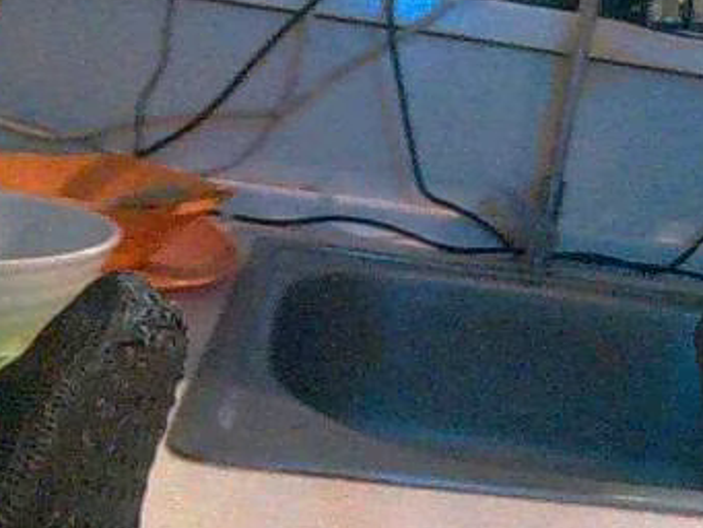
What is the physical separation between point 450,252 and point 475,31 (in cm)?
19.7

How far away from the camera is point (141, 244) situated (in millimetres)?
548

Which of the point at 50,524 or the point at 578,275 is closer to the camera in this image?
the point at 50,524

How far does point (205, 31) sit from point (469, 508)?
0.521 m

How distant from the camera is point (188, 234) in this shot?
1.974ft

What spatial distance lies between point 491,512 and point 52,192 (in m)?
0.427

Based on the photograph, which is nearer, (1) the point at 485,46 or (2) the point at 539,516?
(2) the point at 539,516

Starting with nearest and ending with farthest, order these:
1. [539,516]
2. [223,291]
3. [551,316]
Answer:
[539,516] < [223,291] < [551,316]

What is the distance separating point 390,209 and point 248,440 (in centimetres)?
43.7

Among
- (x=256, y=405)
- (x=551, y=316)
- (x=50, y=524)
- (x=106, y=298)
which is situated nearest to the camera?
(x=50, y=524)

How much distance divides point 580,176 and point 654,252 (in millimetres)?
109

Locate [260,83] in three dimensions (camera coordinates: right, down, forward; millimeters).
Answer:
(-80, -158, 737)

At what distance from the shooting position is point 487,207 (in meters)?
0.773

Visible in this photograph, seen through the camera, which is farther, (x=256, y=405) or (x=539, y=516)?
(x=256, y=405)

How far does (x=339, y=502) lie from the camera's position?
32.6 centimetres

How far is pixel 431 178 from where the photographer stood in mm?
766

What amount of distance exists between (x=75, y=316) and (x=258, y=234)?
64.3cm

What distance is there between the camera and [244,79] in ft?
2.410

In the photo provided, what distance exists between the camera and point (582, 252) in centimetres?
79.2

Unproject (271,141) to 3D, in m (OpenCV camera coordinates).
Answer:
(-0.072, -0.110, 0.757)

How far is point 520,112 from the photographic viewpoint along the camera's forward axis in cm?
75.0

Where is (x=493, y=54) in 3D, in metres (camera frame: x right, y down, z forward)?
(0.127, -0.186, 0.739)

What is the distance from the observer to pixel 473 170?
0.764 m
